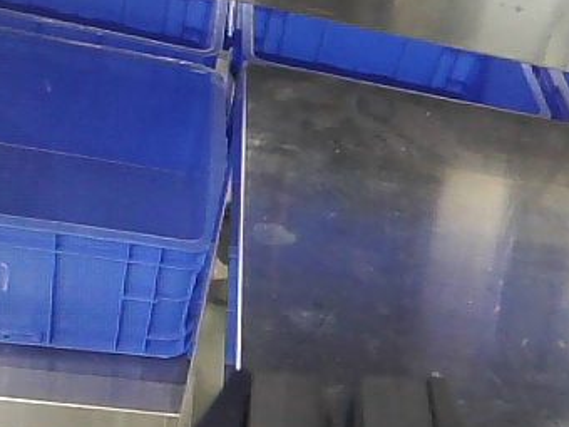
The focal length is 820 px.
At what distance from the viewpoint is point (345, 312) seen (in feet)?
1.301

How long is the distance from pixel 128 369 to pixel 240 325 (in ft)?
1.603

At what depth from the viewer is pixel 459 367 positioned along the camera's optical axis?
1.261ft

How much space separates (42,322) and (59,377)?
56 millimetres

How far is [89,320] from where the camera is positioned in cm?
81.2

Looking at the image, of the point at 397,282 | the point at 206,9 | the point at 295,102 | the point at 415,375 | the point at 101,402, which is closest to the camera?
the point at 415,375

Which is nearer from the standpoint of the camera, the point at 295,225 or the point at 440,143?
the point at 295,225

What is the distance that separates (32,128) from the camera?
3.373 ft

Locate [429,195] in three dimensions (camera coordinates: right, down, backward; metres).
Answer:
(0.086, -0.011, -0.485)

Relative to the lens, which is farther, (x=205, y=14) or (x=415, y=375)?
(x=205, y=14)

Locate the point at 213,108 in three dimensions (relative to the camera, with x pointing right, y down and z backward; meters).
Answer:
(-0.083, -0.124, -0.988)

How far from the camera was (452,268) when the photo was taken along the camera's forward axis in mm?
439

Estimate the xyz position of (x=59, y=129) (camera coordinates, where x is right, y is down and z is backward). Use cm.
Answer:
(-27.4, -10.2, -103.1)

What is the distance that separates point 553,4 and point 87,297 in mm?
494

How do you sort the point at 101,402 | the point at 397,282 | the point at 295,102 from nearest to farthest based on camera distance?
the point at 397,282 < the point at 295,102 < the point at 101,402

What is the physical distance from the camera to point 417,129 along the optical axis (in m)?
0.535

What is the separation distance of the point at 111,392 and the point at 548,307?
0.501 metres

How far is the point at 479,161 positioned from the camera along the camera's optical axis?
1.717 ft

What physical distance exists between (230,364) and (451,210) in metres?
0.176

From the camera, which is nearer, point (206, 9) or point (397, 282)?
point (397, 282)

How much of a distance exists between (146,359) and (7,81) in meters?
0.379

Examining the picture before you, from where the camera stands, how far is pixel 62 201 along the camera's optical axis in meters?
0.983

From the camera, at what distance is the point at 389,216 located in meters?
0.461
